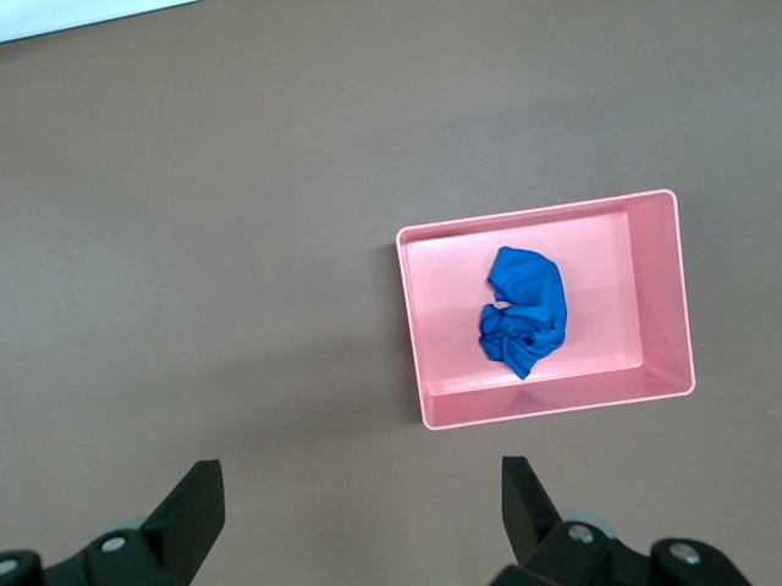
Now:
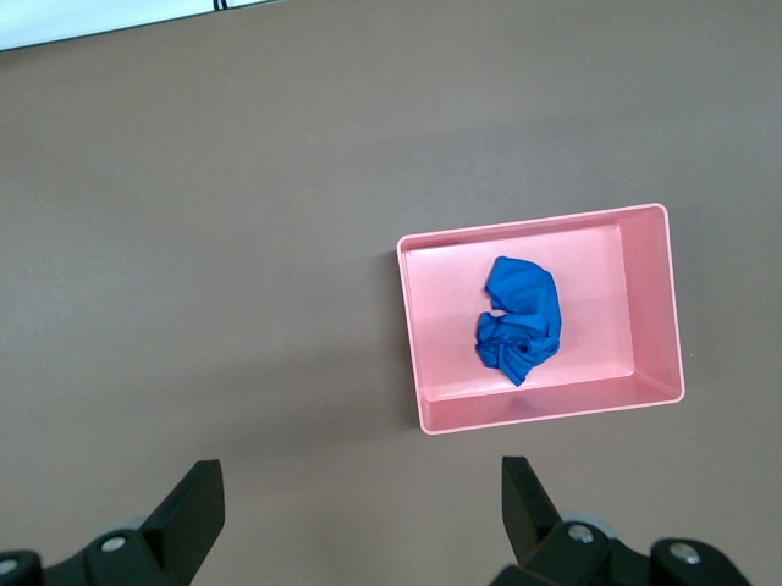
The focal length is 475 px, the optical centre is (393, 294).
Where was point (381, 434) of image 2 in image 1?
[384, 429]
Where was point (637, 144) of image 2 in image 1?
[644, 128]
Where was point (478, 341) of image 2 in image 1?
[482, 334]
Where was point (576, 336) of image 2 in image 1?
[582, 327]
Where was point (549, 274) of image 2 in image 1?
[554, 264]
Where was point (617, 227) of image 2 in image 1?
[624, 215]
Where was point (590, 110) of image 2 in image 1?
[595, 94]
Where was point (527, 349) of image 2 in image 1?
[532, 342]
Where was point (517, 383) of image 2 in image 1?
[522, 377]
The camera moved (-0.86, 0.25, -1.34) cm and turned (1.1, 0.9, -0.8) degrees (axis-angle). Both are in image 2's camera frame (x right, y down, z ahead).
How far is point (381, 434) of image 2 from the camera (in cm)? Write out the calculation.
Match in image 1: (384, 429)
Lens distortion: small
With the camera's turn undone = (384, 429) rotated by (-1.1, -0.9, 0.8) degrees = (375, 439)
Parallax in x = 375 - 381 = -6 px, too small to triangulate
Estimated depth ≈ 67.4 cm
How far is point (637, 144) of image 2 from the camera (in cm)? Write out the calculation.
Match in image 1: (644, 128)
Lens distortion: small
With the camera's turn undone = (644, 128) rotated by (-1.1, -0.9, 0.8) degrees = (635, 143)
Parallax in x = 635 - 637 = -2 px, too small to triangulate
Estimated depth ≈ 64.4 cm
